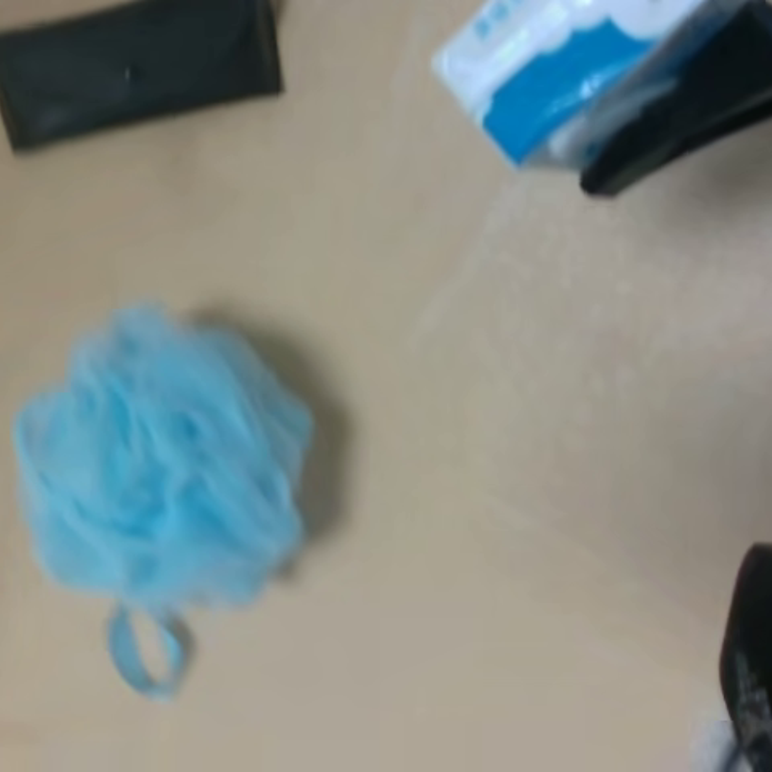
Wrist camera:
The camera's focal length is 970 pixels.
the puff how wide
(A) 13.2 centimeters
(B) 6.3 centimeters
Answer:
A
